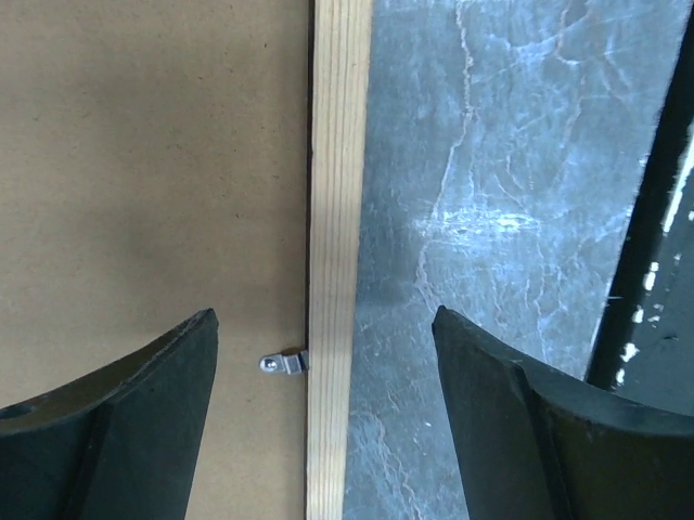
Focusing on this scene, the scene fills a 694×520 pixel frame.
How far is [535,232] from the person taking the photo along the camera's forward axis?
0.556 feet

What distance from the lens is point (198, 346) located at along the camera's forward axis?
12.5cm

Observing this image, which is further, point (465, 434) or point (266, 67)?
point (266, 67)

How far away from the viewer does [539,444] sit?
0.077 m

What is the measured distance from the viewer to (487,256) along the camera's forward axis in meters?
0.172

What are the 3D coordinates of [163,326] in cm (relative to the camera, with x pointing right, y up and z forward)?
(-6.5, -2.4, 16.4)

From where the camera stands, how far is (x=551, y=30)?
0.143 meters

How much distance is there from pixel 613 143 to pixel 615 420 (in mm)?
122

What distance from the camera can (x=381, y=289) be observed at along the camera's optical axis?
174 millimetres

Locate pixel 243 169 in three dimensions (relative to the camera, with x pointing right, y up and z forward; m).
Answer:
(-0.033, 0.029, 0.147)

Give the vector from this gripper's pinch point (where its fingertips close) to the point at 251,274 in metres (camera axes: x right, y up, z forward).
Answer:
(-0.026, 0.014, 0.011)

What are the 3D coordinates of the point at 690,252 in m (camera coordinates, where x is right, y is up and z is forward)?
(0.127, 0.003, 0.176)

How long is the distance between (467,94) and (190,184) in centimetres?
9.2

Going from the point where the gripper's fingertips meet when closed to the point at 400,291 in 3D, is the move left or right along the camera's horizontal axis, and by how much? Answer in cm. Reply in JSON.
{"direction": "right", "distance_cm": 2.6}

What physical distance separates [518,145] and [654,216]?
59mm

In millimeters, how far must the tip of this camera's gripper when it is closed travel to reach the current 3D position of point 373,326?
36

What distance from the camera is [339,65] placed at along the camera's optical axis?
0.416 feet

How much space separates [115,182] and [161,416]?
8.2 centimetres

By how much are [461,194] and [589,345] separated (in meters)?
0.087

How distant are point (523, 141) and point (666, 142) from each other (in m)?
0.049

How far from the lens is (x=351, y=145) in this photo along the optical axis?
0.447 feet

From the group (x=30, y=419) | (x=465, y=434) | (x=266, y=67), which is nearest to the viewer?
(x=30, y=419)

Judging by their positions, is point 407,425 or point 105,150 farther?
point 407,425

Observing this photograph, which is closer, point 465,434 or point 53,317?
point 465,434

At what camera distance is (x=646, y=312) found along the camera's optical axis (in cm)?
18.5

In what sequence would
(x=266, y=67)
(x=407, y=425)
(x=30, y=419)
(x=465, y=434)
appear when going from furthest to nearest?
(x=407, y=425)
(x=266, y=67)
(x=465, y=434)
(x=30, y=419)

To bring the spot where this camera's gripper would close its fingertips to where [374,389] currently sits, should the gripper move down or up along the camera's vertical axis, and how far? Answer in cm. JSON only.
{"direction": "down", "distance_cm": 3.4}
